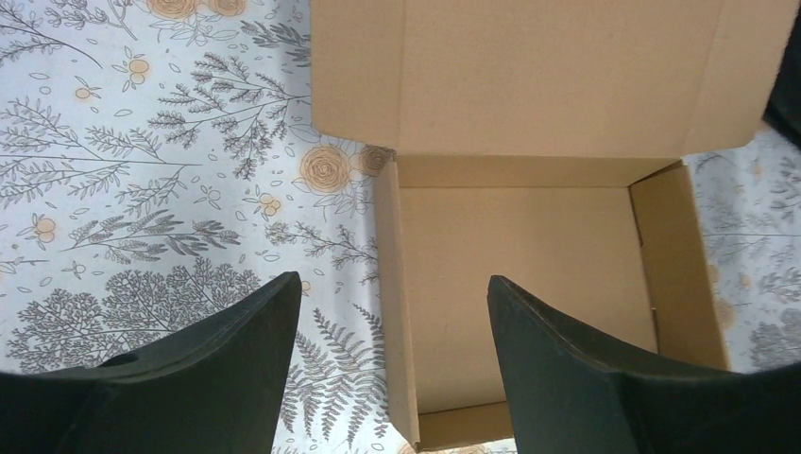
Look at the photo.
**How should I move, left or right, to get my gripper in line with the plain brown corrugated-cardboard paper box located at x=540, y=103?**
Right

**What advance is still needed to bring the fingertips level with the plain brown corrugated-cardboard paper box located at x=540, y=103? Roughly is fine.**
7 in

